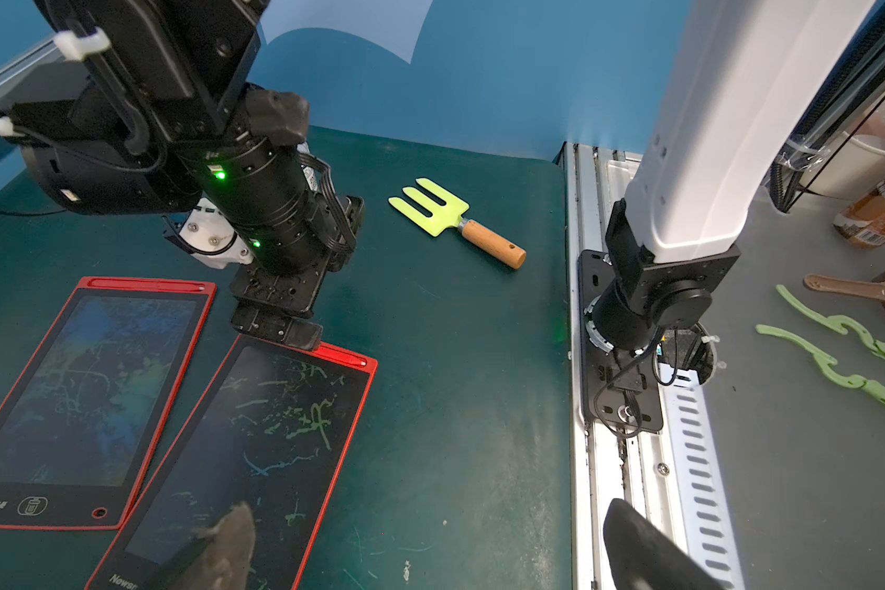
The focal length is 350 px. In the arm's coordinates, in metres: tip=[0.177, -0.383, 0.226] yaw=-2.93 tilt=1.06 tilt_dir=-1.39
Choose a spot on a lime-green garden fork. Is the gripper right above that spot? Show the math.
Lime-green garden fork: pixel (438, 214)
Where the gripper would land: (417, 540)
Offset right in the picture: about 0.022 m
Offset up in the picture: about 0.324 m
Picture right, in the arm's axes = (cos(yaw), sin(yaw)) = (cos(-2.93), sin(-2.93)) = (-0.978, -0.210)
Picture up, in the arm's axes = (-sin(yaw), cos(yaw)) = (0.210, -0.978)
Move = offset right * picture right + offset up * picture up = 0.022 * (-0.978, -0.210) + 0.324 * (0.210, -0.978) = (0.047, -0.321) m
Target = tip + move = (0.177, -0.383) + (0.047, -0.321) = (0.224, -0.704) m
Distance to move = sqrt(0.047^2 + (-0.321)^2) = 0.324 m
Lined up (within 0.02 m)? 0.324 >= 0.02, so no
